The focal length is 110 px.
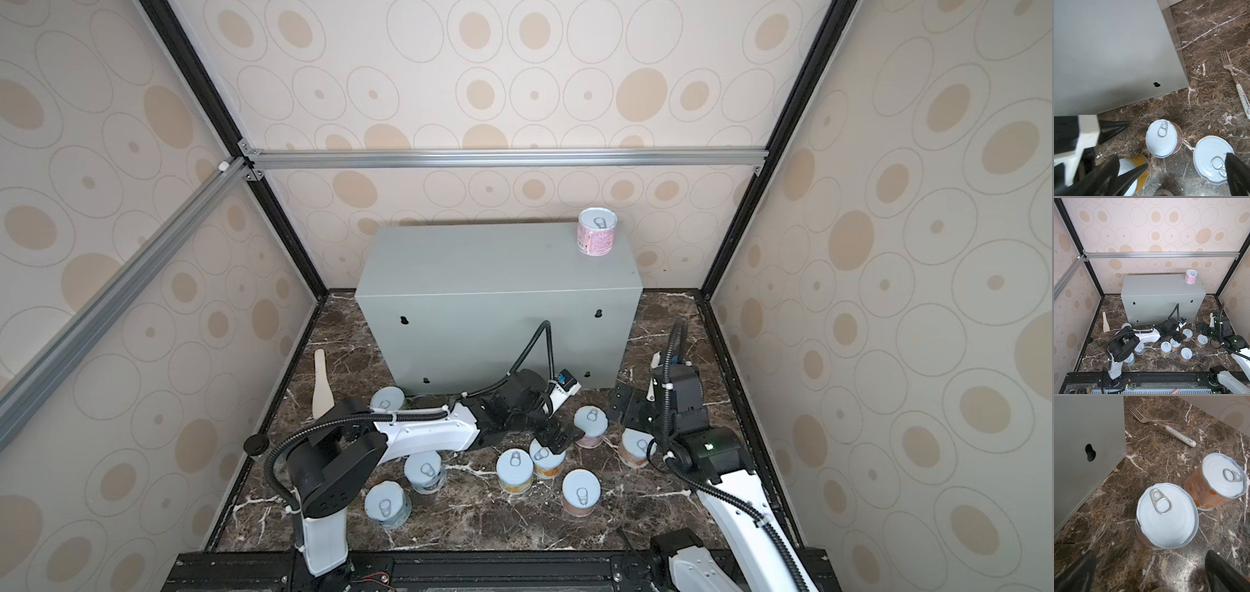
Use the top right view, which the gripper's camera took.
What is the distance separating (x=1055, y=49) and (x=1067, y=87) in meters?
0.105

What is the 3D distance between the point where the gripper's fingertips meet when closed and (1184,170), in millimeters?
205

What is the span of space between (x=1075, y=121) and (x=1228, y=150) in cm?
23.2

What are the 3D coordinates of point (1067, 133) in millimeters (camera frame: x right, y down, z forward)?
(-88, 35, 136)

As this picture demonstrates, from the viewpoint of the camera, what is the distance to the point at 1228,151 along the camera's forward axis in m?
0.174

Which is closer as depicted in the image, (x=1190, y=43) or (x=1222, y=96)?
(x=1222, y=96)

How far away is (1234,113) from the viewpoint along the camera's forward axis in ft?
0.755

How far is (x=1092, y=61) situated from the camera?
0.194m

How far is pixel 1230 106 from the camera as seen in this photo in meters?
0.238

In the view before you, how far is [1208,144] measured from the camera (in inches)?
7.56

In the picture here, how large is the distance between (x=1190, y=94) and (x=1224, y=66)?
115mm

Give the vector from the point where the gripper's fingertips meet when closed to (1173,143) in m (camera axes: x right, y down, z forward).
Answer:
(0.030, 0.040, 0.133)

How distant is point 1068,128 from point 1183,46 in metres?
0.345

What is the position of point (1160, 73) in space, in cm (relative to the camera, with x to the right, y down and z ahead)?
(1.9, -4.9, 23.4)

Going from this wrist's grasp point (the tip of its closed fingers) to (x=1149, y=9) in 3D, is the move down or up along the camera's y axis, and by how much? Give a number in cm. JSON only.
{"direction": "up", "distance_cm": 14.1}

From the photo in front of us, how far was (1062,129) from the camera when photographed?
0.137m

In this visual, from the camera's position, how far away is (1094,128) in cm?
15.3

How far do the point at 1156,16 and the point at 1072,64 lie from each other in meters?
0.149

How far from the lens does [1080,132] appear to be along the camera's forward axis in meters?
0.142

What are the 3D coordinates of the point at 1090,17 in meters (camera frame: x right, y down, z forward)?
(-0.065, -0.082, 0.132)

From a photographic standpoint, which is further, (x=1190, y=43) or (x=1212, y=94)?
(x=1190, y=43)

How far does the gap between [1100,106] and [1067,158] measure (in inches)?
9.17

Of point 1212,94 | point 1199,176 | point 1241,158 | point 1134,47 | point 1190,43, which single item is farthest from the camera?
point 1190,43

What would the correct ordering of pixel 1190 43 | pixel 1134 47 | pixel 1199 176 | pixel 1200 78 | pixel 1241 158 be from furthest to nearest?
pixel 1190 43 > pixel 1200 78 > pixel 1199 176 > pixel 1241 158 > pixel 1134 47

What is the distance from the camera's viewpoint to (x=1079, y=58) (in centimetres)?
18.6

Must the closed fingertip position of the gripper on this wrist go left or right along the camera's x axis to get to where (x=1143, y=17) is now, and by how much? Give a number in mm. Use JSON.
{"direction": "left", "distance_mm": 25}

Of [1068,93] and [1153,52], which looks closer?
[1153,52]
